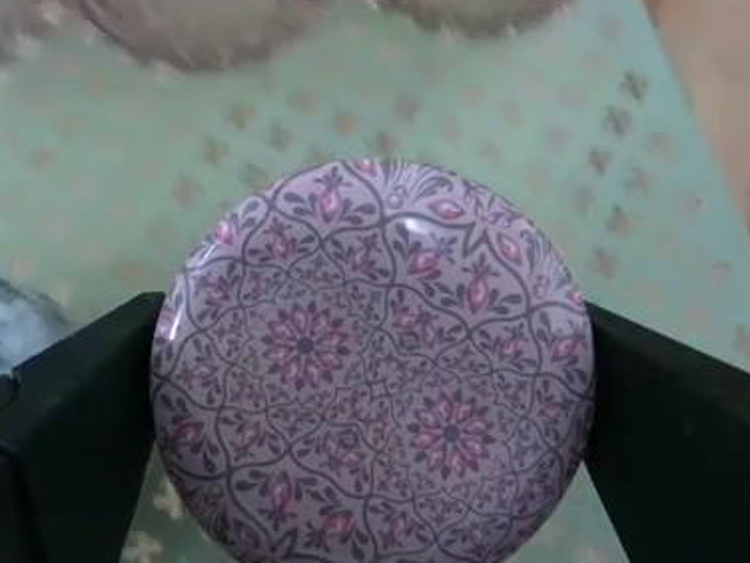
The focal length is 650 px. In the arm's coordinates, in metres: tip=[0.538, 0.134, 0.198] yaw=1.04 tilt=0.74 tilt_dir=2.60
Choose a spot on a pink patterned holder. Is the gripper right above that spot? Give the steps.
Pink patterned holder: at (372, 358)
Spot straight below the gripper: (362, 322)
Error right in the image ≈ -0.001 m
Error up in the image ≈ -0.010 m
Image right, in the arm's axes = (cos(yaw), sin(yaw)) = (cos(1.04), sin(1.04)) = (0.506, 0.862)
Image up, in the arm's axes = (-sin(yaw), cos(yaw)) = (-0.862, 0.506)
Move = error right × image right + error up × image up = -0.001 × (0.506, 0.862) + (-0.010) × (-0.862, 0.506) = (0.008, -0.006) m
Target = tip + move = (0.538, 0.134) + (0.008, -0.006) = (0.546, 0.128) m
Distance to move = √(0.008² + (-0.006)²) = 0.010 m
Lined up (within 0.02 m)? 0.010 < 0.02, so yes
